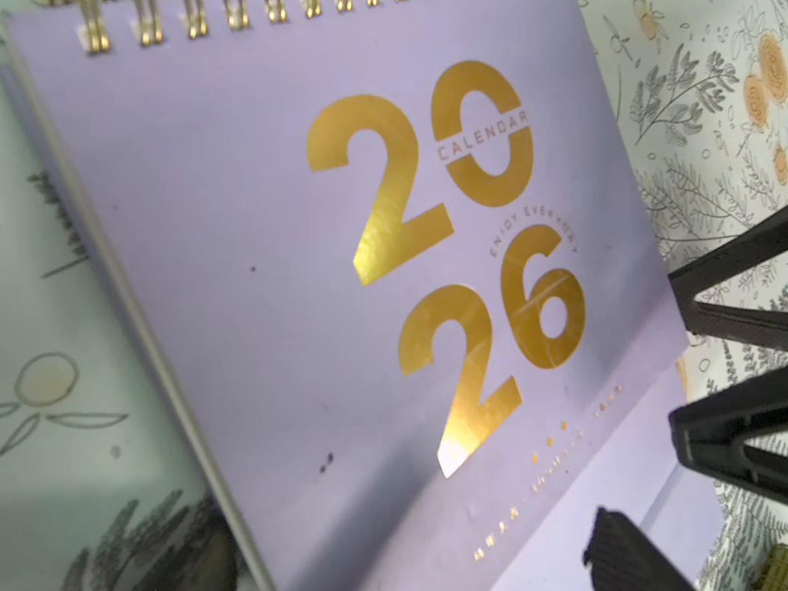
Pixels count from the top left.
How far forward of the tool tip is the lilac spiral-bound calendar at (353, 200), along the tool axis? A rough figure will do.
4 cm.
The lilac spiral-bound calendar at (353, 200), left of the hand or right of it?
Left.
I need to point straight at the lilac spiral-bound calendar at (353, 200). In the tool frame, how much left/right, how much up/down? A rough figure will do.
1 cm to the left; 5 cm up.
